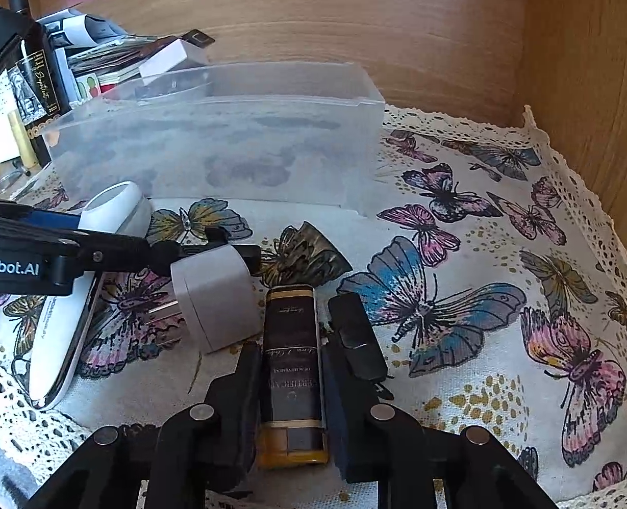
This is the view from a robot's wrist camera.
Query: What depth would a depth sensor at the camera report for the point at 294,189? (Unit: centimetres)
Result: Roughly 19.9 centimetres from the viewpoint.
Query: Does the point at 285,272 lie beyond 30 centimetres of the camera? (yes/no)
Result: No
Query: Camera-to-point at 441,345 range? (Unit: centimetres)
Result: 11.8 centimetres.
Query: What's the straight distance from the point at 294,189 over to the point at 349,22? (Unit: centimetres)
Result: My estimate is 29.1 centimetres.
